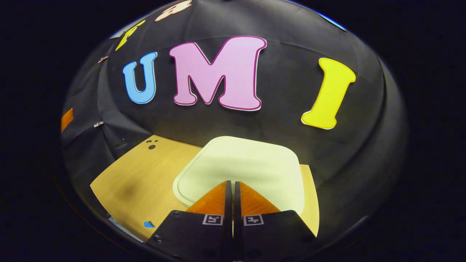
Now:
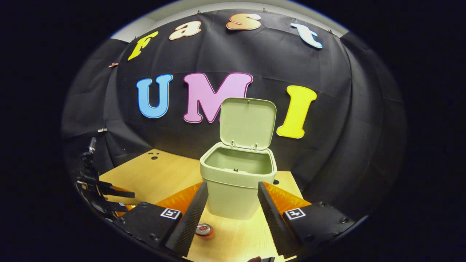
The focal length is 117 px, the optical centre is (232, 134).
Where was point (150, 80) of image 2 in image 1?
[134, 63]
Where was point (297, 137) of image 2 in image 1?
[326, 128]
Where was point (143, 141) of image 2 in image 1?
[141, 128]
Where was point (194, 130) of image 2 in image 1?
[190, 113]
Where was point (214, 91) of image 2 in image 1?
[210, 62]
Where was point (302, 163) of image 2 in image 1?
[324, 157]
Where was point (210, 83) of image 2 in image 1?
[204, 53]
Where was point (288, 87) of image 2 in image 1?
[320, 59]
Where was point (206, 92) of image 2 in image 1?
[198, 64]
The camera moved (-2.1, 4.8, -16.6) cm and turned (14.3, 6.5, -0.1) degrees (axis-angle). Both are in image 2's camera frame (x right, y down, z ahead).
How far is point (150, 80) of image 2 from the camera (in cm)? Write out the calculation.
Same point in image 1: (134, 63)
Lens distortion: too large to triangulate
Estimated depth ≈ 49.4 cm
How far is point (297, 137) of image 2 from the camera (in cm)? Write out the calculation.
Same point in image 1: (326, 128)
Lens distortion: too large to triangulate
Estimated depth ≈ 53.5 cm
